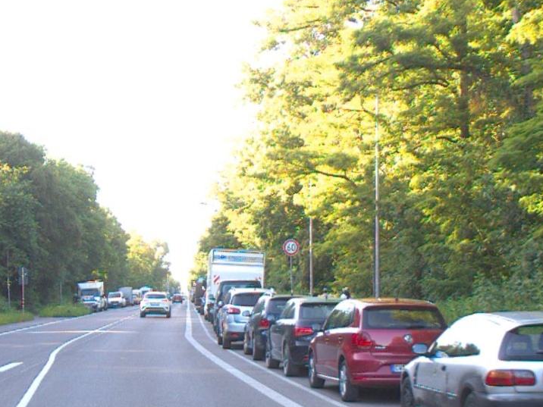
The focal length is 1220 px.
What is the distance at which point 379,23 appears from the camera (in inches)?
1452

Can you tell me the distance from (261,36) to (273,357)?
175 ft

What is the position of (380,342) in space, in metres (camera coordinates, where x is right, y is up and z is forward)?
(1.52, -1.87, 17.40)

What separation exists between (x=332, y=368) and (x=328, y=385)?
132cm

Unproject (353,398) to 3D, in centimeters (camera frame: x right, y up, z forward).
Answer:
(118, -267, 1770)

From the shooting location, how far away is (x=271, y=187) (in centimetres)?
6287

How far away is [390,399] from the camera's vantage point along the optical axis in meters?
17.8

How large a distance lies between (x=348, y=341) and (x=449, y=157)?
74.9 feet

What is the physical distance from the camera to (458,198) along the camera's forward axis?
3763 centimetres

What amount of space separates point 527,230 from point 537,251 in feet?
4.42

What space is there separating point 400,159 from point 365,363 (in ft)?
97.5

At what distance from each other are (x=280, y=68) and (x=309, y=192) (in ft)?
28.6

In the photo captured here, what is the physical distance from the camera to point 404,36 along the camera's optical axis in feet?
120

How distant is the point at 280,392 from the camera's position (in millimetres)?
18661

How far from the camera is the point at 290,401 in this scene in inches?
680

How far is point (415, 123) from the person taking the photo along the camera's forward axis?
40326 millimetres

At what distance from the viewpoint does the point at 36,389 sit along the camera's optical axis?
18.8 metres

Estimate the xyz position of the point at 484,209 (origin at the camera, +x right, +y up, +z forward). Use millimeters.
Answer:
(6346, -213, 37623)
